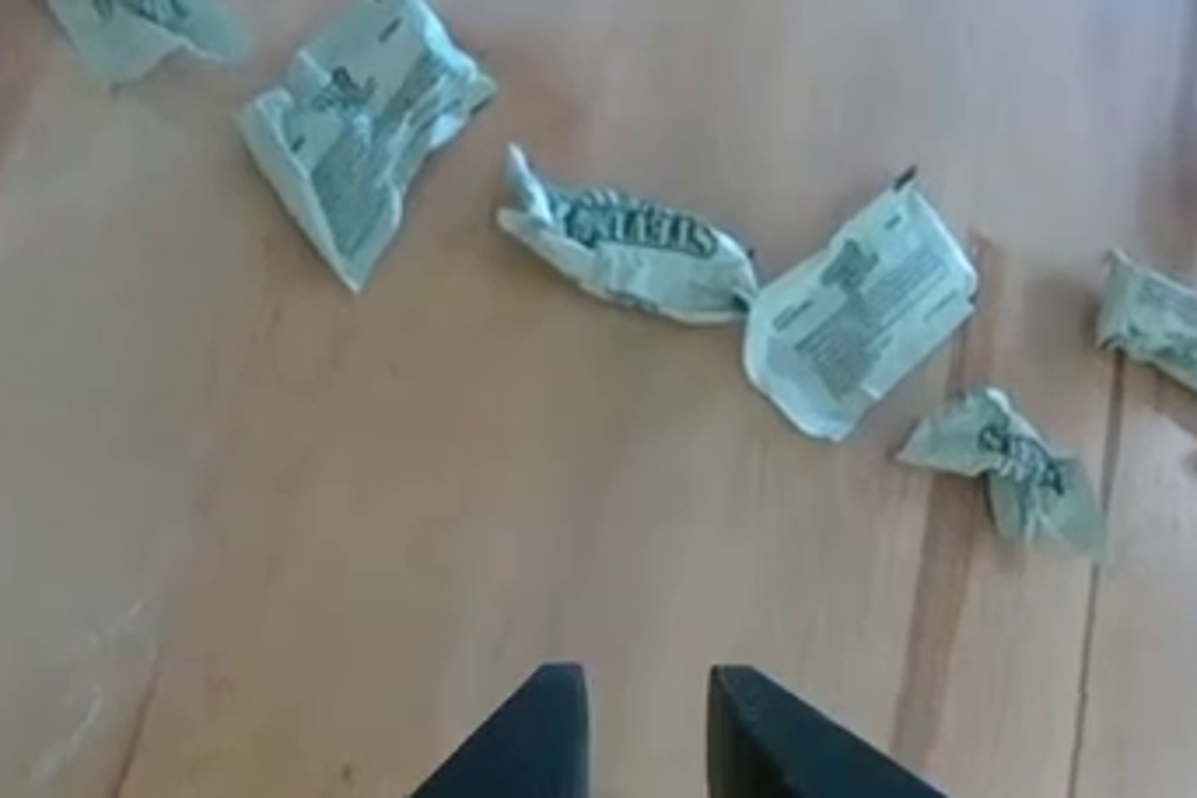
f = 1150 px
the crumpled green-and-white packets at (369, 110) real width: 2.9 centimetres
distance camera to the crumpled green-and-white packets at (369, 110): 19.4 centimetres
